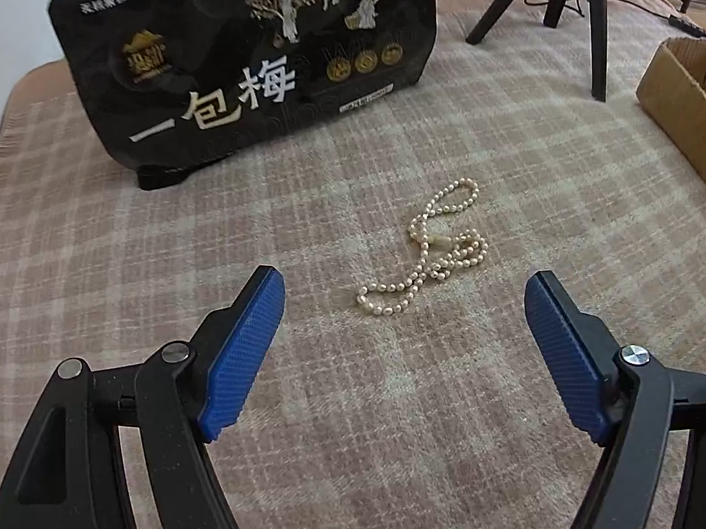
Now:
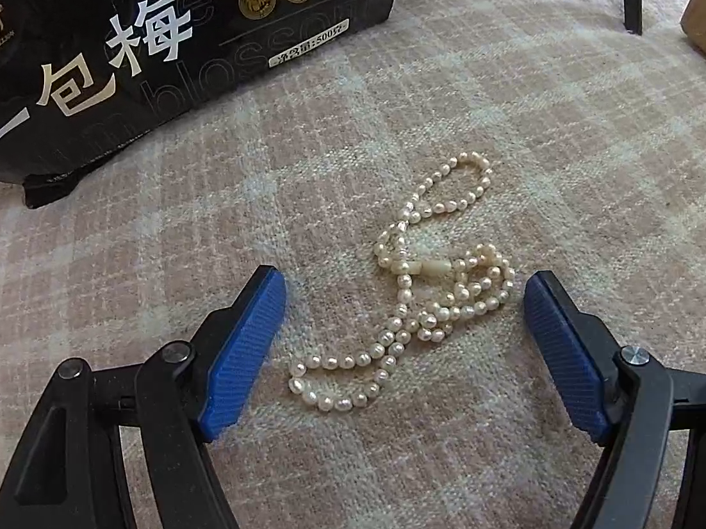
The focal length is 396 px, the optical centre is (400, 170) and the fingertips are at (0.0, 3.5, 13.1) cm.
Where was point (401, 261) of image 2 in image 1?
[423, 234]
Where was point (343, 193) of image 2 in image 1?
[390, 196]
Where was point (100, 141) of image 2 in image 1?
[217, 148]
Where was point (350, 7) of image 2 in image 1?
[395, 76]
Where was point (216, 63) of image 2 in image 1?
[307, 106]
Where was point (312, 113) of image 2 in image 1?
[369, 146]
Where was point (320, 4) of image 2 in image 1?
[377, 74]
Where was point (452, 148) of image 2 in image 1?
[456, 175]
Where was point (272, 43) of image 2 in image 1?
[344, 97]
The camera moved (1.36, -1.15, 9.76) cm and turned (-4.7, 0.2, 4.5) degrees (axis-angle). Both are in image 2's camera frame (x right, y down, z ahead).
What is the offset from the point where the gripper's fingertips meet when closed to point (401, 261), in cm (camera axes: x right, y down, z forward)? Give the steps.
Same point in image 1: (423, 234)
Lens distortion: small
Without the rotation = (423, 234) rotated by (4.7, -0.2, -4.5) degrees = (425, 199)
Disparity in y = 199 − 261 = -62 px
Pixels from centre = 199 − 170 = 29 px
Depth = (focal length × move down − pixels from centre × move ahead) / disparity = (396 × (-1.15) − 29 × 9.76) / (-62) = (-455.4 − 283.04) / (-62) = -738.44 / (-62) = 11.9 cm
Right of the camera = (x − centre x) × depth / focal length = (401 − 400) × 11.9 / 396 = 0.0 cm
Down from the camera = (y − centre y) × depth / focal length = (261 − 170) × 11.9 / 396 = 2.7 cm
Offset = (right, down, depth) − fingertips = (0.0, 2.7, 11.9) − (0.0, 3.5, 13.1) = (0.0, -0.8, -1.2) cm
If I closed now, would that point be between the fingertips? yes
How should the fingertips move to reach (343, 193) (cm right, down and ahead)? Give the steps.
Same point in image 1: (390, 196)
Lens distortion: small
Without the rotation = (390, 196) rotated by (4.7, -0.2, -4.5) degrees = (389, 164)
Disparity in x = 389 − 343 = 46 px
Pixels from centre = 389 − 400 = -11 px
Depth = (focal length × move right − pixels from centre × move ahead) / disparity = (396 × 1.36 − (-11) × 9.76) / 46 = (538.56 − (-107.36)) / 46 = 645.92 / 46 = 14.0 cm
Right of the camera = (x − centre x) × depth / focal length = (343 − 400) × 14.0 / 396 = -2.0 cm
Down from the camera = (y − centre y) × depth / focal length = (193 − 170) × 14.0 / 396 = 0.8 cm
Offset = (right, down, depth) − fingertips = (-2.0, 0.8, 14.0) − (0.0, 3.5, 13.1) = (-2.0, -2.7, 0.9) cm
If I closed now, would that point be between the fingertips? no
